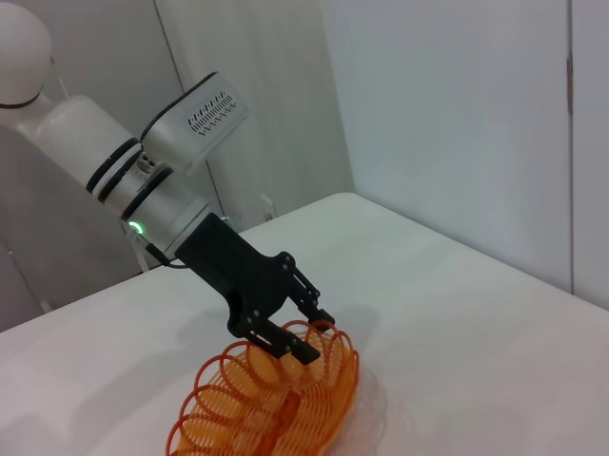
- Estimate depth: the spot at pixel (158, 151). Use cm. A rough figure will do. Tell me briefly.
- The depth is 40 centimetres.
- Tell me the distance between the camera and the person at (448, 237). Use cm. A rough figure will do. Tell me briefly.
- The camera can't see the person from here.
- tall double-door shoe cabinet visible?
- No.
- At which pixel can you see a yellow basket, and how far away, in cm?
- (272, 403), 45 centimetres
